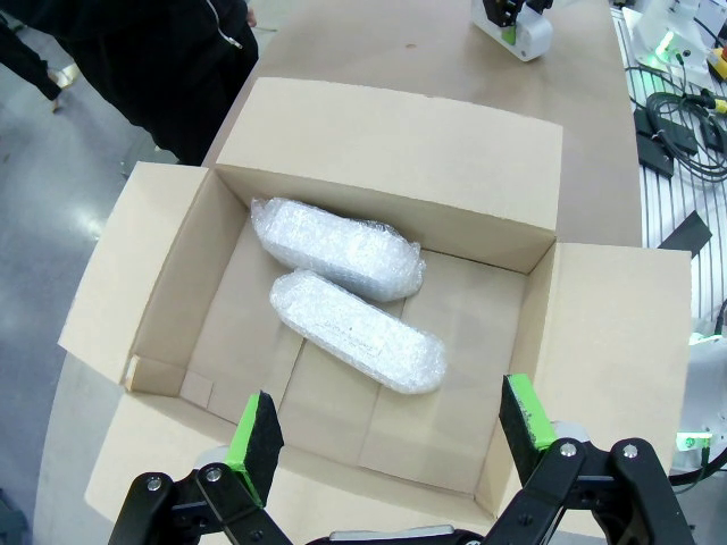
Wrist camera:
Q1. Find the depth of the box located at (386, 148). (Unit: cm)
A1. 37.8 cm.

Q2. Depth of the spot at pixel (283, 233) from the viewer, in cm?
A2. 39.6 cm.

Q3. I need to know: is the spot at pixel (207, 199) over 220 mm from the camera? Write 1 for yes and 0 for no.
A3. 1

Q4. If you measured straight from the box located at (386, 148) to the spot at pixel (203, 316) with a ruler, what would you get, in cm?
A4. 27.7 cm.

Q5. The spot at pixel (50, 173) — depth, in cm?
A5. 184.4 cm.

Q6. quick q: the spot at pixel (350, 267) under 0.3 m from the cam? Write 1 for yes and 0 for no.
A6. 0

